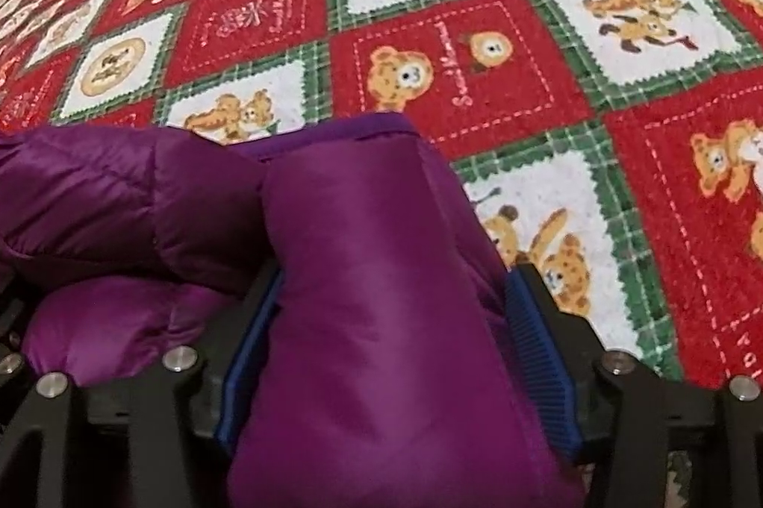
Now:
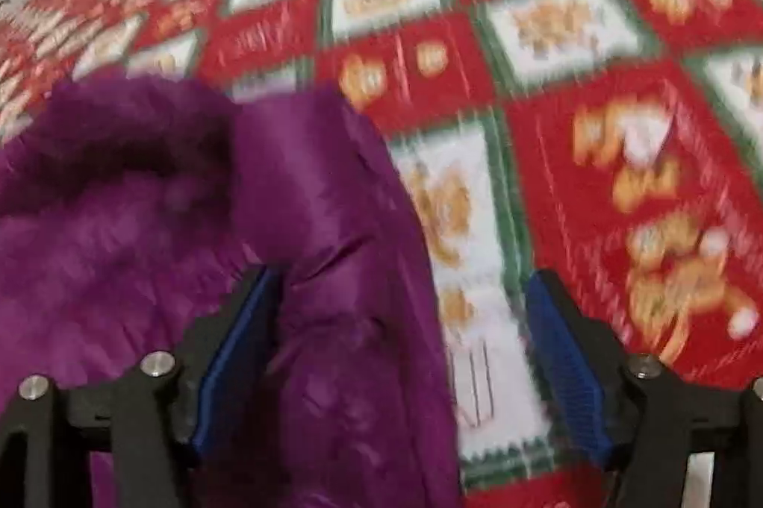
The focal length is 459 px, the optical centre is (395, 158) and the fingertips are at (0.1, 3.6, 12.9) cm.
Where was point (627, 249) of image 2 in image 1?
out of view
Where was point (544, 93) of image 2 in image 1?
[649, 102]
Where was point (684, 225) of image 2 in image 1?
out of view
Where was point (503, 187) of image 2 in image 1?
[625, 238]
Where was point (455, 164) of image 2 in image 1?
[556, 205]
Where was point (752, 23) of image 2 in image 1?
out of view
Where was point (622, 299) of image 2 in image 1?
out of view
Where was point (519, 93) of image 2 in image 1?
[619, 101]
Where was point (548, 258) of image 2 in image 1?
[691, 334]
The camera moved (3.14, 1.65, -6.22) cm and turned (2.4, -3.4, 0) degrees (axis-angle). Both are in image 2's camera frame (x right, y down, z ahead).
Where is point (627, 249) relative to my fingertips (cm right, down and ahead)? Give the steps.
Match in image 1: out of view, so can't triangulate
Depth by eye ~ 14.5 cm
Right of the camera ~ 8.2 cm
Down from the camera ~ 3.2 cm
From the fingertips = (right, down, depth) - fingertips = (8.2, 3.2, 14.5) - (0.1, 3.6, 12.9) = (8.1, -0.4, 1.6) cm
Between the fingers? no
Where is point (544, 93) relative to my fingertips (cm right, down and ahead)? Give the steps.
Match in image 1: (649, 102)
Lens distortion: too large to triangulate
Depth by eye ~ 20.6 cm
Right of the camera ~ 7.0 cm
Down from the camera ~ -3.1 cm
From the fingertips = (right, down, depth) - fingertips = (7.0, -3.1, 20.6) - (0.1, 3.6, 12.9) = (6.9, -6.7, 7.7) cm
Between the fingers? no
